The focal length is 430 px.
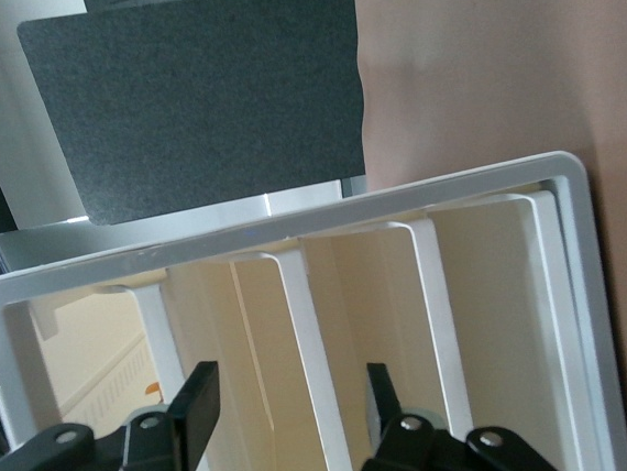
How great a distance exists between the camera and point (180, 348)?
199mm

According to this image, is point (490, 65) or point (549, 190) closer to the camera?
point (549, 190)

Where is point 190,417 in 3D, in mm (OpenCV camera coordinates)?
(-36, 53, 124)

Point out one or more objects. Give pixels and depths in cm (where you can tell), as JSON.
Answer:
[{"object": "white cabinet", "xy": [578, 204], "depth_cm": 21.3}, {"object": "brown table", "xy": [490, 67], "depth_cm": 28.3}, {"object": "dark grey panel", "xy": [194, 100]}]

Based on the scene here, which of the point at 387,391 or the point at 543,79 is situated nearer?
the point at 387,391

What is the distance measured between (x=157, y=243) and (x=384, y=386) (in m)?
0.119

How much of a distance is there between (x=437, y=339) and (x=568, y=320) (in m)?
0.074

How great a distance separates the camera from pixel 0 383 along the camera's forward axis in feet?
0.602

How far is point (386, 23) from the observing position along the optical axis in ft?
1.482

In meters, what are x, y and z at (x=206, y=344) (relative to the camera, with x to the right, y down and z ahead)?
(-0.056, 0.058, 0.224)

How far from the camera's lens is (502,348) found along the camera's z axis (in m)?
0.261

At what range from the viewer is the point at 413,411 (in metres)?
0.122

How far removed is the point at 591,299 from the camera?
21.7 cm

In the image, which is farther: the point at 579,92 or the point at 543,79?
the point at 543,79

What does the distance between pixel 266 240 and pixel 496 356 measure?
0.542 feet

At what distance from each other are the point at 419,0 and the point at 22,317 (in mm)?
372

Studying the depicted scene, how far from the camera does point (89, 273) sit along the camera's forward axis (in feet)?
0.629

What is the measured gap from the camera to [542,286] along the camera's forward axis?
0.774 ft
